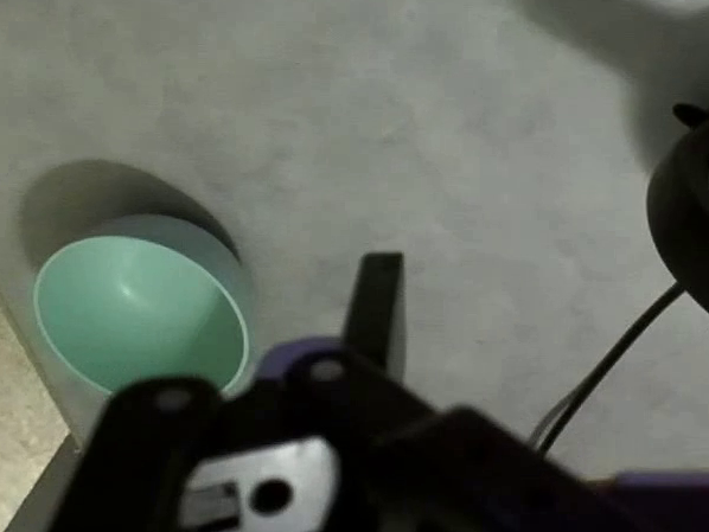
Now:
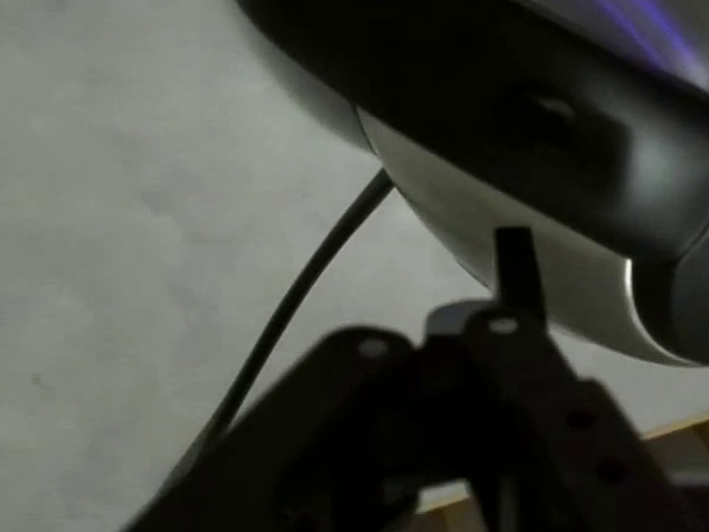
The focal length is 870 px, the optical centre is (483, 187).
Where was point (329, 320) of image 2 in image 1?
[670, 341]
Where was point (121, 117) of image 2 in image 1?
[552, 200]
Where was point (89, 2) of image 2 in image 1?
[544, 134]
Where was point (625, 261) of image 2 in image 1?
out of view
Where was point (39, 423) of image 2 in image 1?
[477, 367]
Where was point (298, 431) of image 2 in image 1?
on the gripper
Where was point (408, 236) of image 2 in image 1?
out of view
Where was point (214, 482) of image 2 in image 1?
on the gripper
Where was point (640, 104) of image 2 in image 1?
out of view
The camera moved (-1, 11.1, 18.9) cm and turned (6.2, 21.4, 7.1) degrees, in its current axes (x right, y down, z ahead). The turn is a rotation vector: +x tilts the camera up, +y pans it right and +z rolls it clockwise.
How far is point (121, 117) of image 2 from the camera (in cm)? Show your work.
Same point in image 1: (552, 200)
Lens distortion: small
Without the rotation = (552, 200) rotated by (-6.2, -21.4, -7.1) degrees = (226, 310)
Disparity in y = 310 - 117 = 193 px
Pixels from centre = 310 - 187 = 123 px
Depth = (focal length * move down - pixels from centre * move ahead) / disparity = (870 * 11.1 - 123 * 18.9) / 193 = (9657 - 2324.7) / 193 = 7332.3 / 193 = 38.0 cm
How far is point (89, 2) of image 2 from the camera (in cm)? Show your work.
Same point in image 1: (544, 134)
Lens distortion: small
Without the rotation = (544, 134) rotated by (-6.2, -21.4, -7.1) degrees = (210, 242)
Disparity in y = 242 - 2 = 240 px
Pixels from centre = 242 - 187 = 55 px
Depth = (focal length * move down - pixels from centre * move ahead) / disparity = (870 * 11.1 - 55 * 18.9) / 240 = (9657 - 1039.5) / 240 = 8617.5 / 240 = 35.9 cm
